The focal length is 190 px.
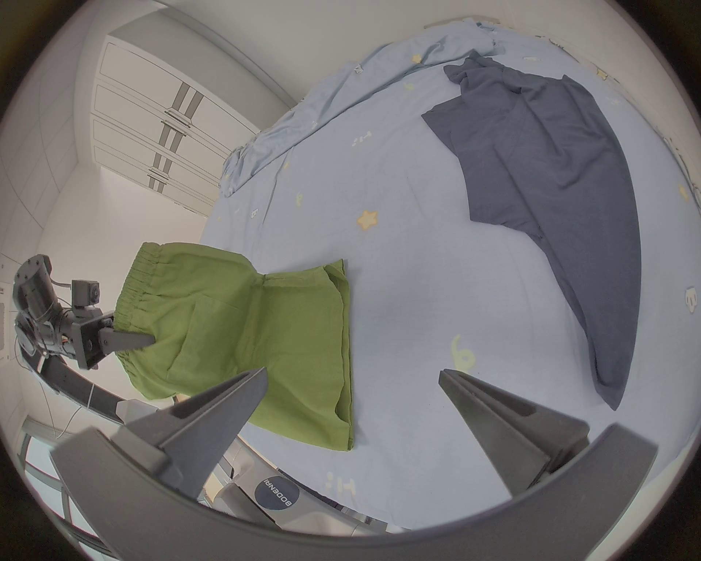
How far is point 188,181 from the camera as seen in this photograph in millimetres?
1363

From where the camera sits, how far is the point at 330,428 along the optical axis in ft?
0.671

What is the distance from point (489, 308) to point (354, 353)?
6.56 inches

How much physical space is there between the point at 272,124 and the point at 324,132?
3.311 ft

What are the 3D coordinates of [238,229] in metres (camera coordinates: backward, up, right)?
(-0.607, 0.182, -0.398)

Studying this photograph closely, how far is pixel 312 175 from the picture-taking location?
428 millimetres

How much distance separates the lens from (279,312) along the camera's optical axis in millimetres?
308

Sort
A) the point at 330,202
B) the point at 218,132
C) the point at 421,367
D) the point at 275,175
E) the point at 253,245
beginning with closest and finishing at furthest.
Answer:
the point at 421,367 → the point at 330,202 → the point at 253,245 → the point at 275,175 → the point at 218,132

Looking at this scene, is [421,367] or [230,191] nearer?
[421,367]

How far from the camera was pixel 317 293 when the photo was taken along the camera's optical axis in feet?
0.919

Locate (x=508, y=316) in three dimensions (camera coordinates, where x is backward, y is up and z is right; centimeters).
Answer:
(-15.2, -3.5, 15.8)

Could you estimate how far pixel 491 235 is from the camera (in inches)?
7.11

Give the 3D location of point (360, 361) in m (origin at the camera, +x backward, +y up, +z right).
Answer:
(-0.226, -0.102, 0.014)

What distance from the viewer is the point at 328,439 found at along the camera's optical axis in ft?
0.648

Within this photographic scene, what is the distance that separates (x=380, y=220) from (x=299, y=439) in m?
0.334

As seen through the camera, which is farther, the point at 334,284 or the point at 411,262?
the point at 334,284

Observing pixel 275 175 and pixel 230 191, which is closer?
pixel 275 175

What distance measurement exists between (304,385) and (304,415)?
0.043 metres

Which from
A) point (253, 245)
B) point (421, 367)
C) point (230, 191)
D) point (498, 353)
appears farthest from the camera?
point (230, 191)

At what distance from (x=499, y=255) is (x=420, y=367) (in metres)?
0.149

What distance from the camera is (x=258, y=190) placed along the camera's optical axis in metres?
0.621

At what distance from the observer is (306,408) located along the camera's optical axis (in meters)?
0.225

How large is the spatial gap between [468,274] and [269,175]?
70.8 cm
